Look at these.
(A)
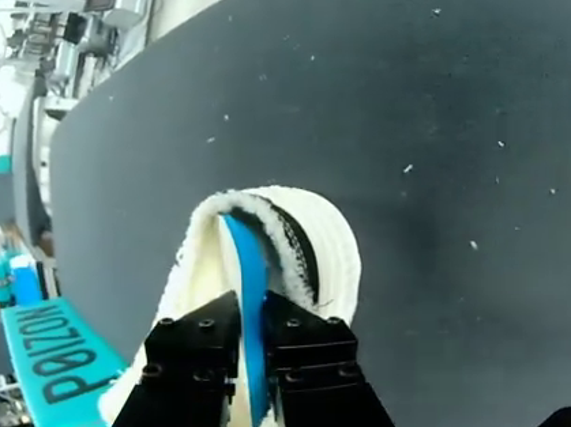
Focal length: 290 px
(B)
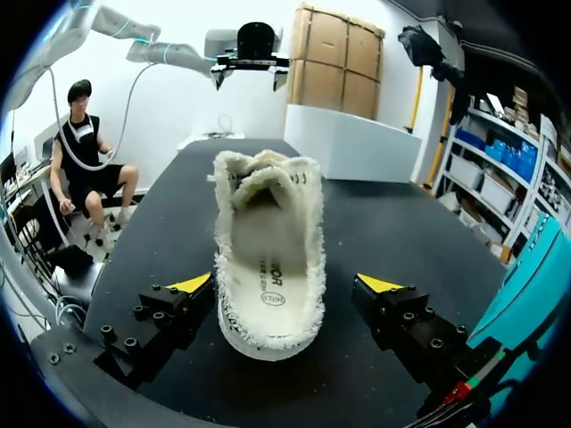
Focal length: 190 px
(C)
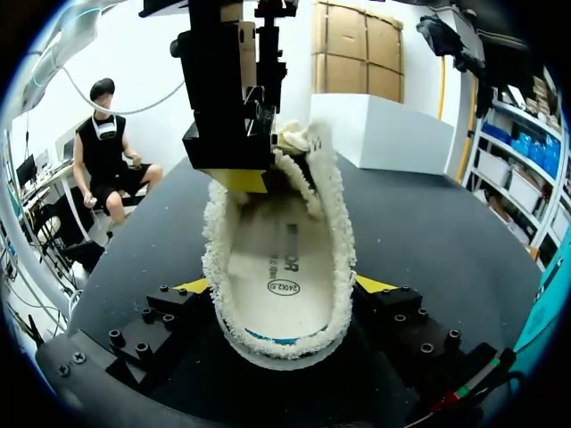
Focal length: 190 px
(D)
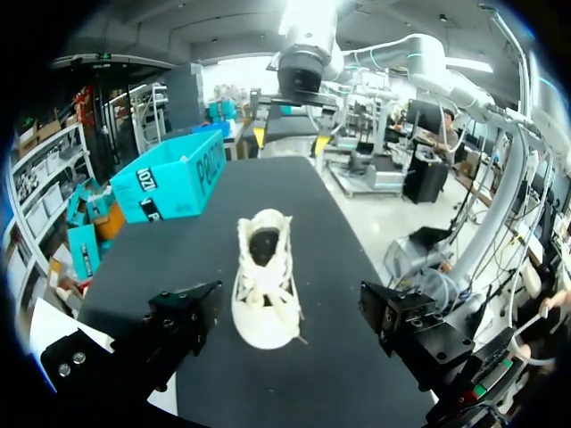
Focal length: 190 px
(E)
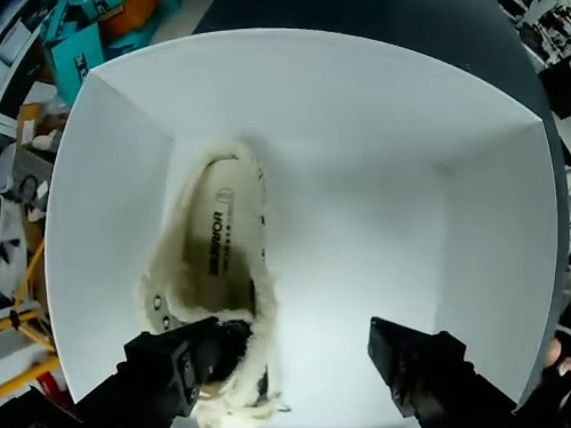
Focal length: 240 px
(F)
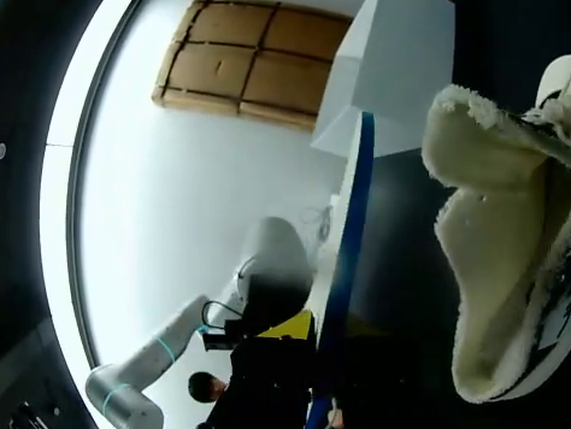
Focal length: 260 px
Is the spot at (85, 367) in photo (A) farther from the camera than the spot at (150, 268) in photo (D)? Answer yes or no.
No.
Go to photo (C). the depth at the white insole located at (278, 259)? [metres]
0.114
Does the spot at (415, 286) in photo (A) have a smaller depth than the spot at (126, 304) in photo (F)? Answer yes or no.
Yes.
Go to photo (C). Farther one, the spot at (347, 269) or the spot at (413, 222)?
spot at (413, 222)
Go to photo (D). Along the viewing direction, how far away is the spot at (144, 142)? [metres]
2.910
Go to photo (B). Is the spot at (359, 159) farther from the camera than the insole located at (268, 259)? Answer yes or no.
Yes.
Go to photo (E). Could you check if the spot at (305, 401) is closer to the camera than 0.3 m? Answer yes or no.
Yes.
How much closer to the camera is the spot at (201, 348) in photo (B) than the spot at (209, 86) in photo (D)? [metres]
4.310
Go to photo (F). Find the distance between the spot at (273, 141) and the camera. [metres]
1.468
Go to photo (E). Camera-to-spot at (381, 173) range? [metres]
0.219
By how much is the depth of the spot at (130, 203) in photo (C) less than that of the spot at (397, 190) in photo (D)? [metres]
0.394
